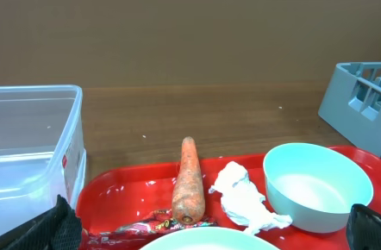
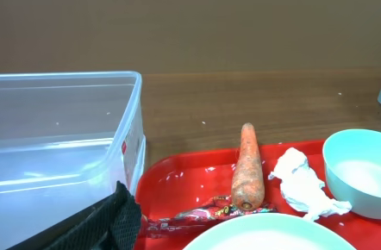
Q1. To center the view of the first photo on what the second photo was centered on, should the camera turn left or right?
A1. left

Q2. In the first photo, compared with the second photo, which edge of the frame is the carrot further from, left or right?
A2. right

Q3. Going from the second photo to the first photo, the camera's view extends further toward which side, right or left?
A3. right

